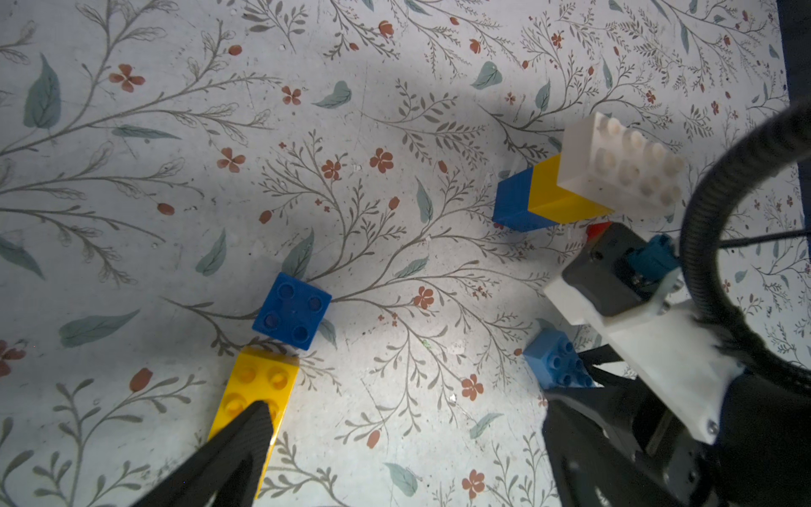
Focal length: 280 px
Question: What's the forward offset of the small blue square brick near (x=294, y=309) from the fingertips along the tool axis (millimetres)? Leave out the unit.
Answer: 65

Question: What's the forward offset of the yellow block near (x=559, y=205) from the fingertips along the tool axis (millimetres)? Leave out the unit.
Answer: 110

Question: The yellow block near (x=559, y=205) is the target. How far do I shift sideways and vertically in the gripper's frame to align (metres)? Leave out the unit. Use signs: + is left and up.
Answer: -0.098, +0.033

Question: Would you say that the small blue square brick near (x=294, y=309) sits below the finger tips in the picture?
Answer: no

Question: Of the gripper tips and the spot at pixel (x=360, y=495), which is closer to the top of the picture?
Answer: the gripper tips

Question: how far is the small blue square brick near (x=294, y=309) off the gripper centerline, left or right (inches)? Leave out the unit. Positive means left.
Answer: +2.4

